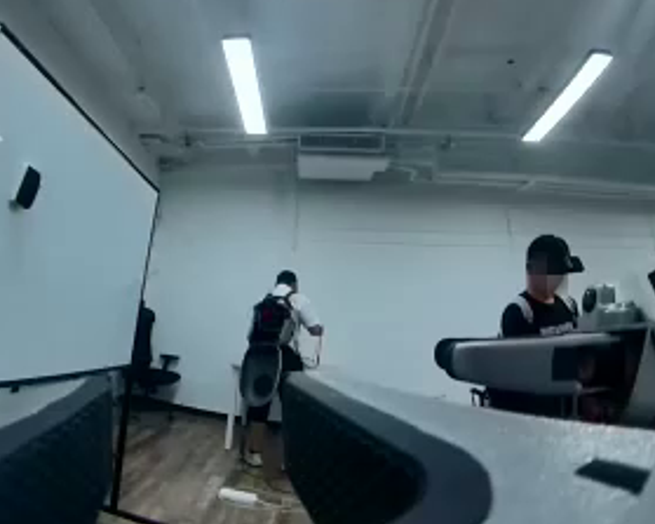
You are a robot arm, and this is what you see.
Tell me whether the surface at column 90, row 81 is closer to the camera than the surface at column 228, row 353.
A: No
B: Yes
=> B: Yes
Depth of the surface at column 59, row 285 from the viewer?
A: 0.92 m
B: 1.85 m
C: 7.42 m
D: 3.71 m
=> A: 0.92 m
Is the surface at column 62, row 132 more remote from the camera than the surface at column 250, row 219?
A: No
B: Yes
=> A: No
